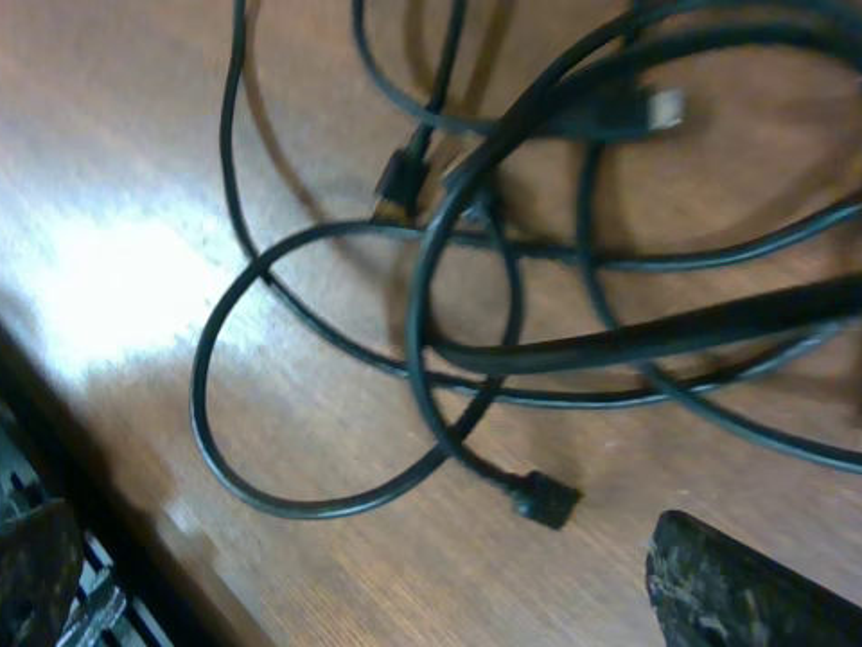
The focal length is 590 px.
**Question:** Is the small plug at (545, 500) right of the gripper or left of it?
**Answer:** right

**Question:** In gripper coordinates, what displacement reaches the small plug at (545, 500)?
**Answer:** right: 5.5 centimetres, down: 5.6 centimetres, forward: 7.2 centimetres

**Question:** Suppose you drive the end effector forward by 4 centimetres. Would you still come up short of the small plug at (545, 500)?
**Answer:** yep

